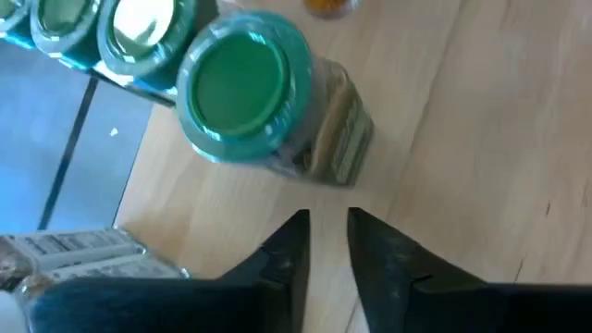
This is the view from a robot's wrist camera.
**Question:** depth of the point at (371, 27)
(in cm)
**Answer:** around 18.0 cm

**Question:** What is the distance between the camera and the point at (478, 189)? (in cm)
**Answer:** around 18.9 cm

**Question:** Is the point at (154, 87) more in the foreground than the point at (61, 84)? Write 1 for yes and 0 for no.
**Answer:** 1

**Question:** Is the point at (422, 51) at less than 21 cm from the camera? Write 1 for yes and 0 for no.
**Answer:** 1

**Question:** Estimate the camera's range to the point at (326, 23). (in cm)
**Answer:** around 19.1 cm

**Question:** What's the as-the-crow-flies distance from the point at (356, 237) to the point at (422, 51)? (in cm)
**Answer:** around 12.9 cm

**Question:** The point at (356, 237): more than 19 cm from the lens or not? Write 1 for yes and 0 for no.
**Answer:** 0

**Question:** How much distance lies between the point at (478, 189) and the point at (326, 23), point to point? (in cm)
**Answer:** around 14.3 cm

